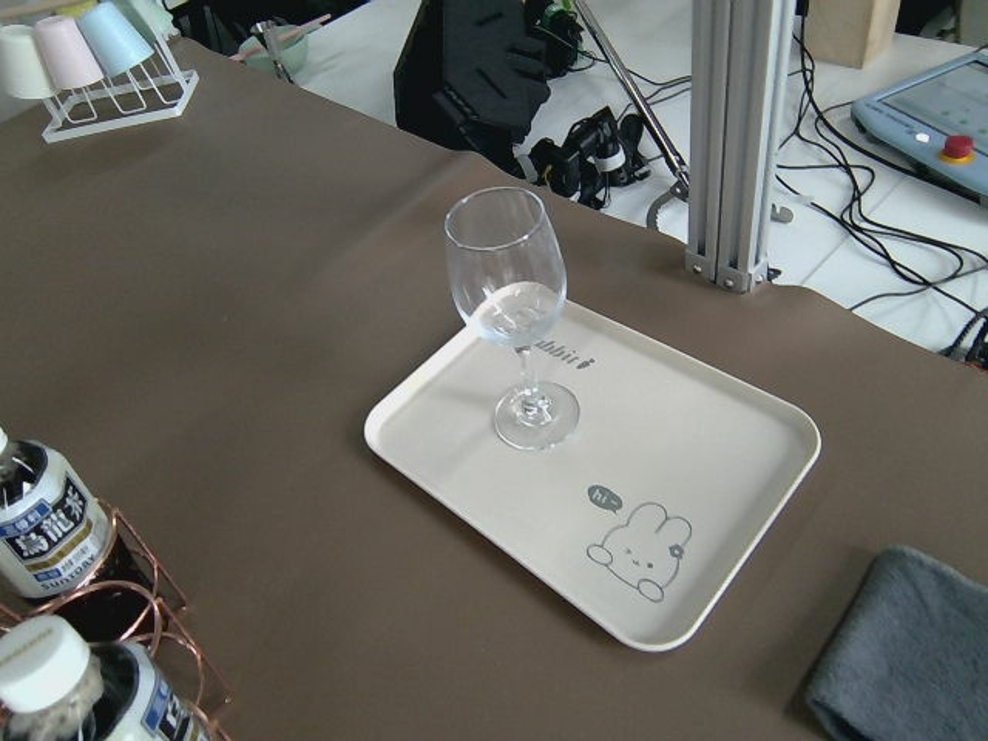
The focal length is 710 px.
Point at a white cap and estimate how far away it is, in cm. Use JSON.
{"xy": [42, 652], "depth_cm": 26.4}
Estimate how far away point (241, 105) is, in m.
1.089
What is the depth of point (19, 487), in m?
0.384
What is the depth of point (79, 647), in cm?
27.2
